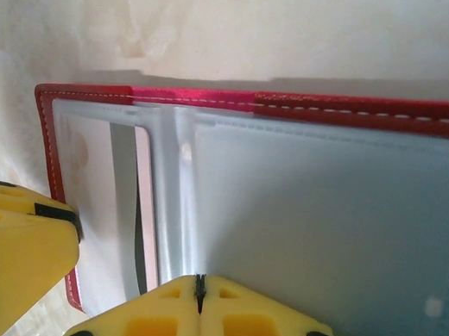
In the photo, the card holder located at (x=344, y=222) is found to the right of the gripper.
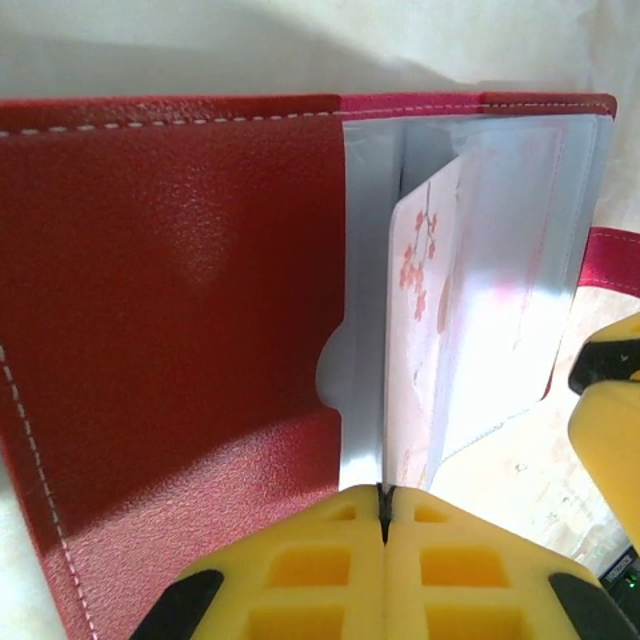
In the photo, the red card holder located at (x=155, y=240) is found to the left of the gripper.
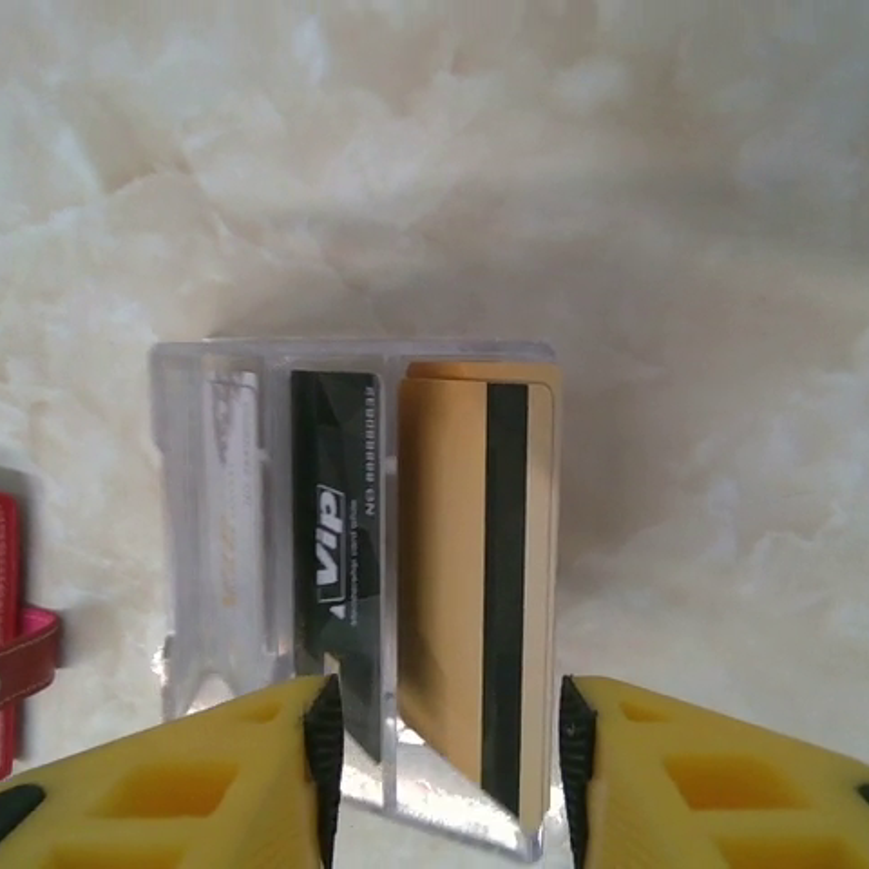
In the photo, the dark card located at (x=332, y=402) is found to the left of the gripper.
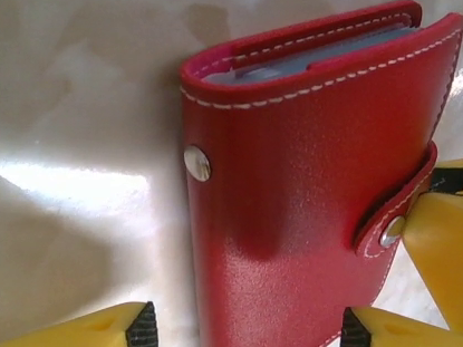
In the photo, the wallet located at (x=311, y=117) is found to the right of the gripper.
